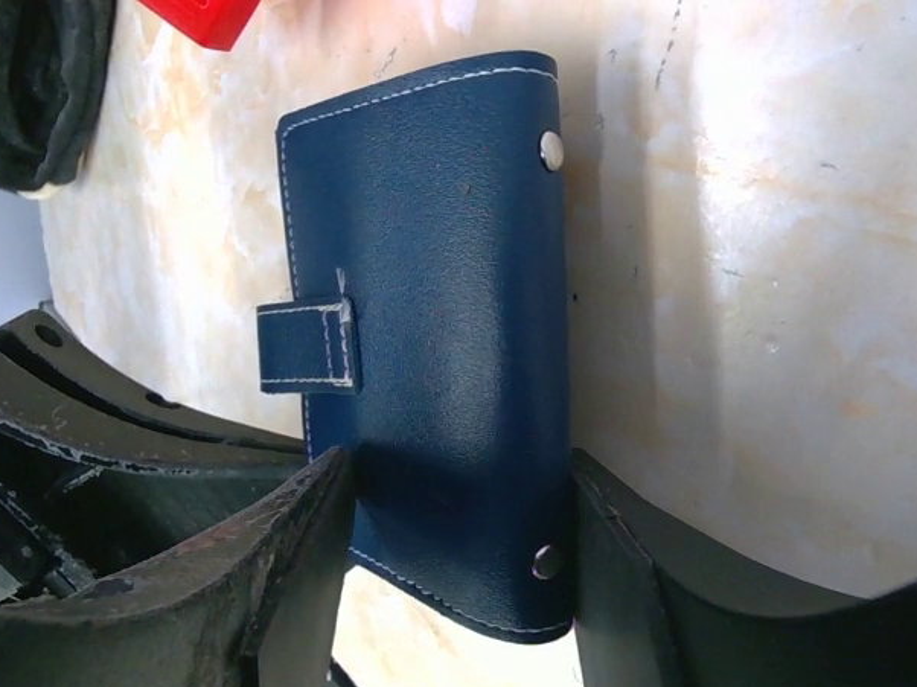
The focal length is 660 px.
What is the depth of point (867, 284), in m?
0.100
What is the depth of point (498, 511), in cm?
12.3
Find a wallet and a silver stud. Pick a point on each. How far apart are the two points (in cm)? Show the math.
Wallet: at (416, 335), depth ≈ 12.8 cm
Silver stud: at (550, 143), depth ≈ 11.4 cm
Gap in the image plane ≈ 4.1 cm
Depth gap = 12.8 - 11.4 = 1.4 cm
Straight-line distance = √(gap in the image plane² + depth gap²) = √(4.1² + 1.4²) = 4.3 cm
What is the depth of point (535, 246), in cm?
11.6
